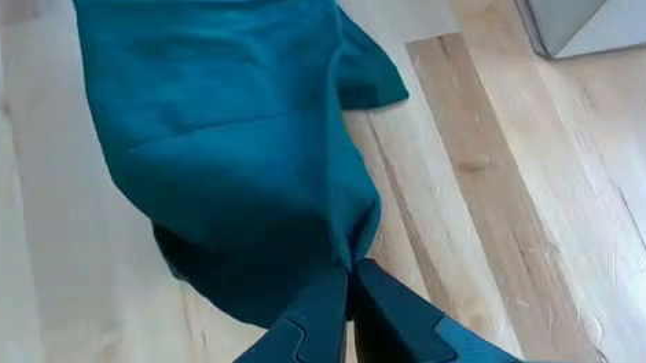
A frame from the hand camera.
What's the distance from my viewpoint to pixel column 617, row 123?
12.5 in

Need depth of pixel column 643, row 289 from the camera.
11.2 in

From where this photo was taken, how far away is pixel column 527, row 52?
12.9 in

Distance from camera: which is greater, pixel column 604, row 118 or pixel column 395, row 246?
pixel column 604, row 118

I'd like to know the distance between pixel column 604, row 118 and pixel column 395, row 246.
7.0 in

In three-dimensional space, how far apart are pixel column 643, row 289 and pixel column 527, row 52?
6.9 in

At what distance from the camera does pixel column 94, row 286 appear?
9.8 in

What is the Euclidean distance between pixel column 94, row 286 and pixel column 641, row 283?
13.3 in

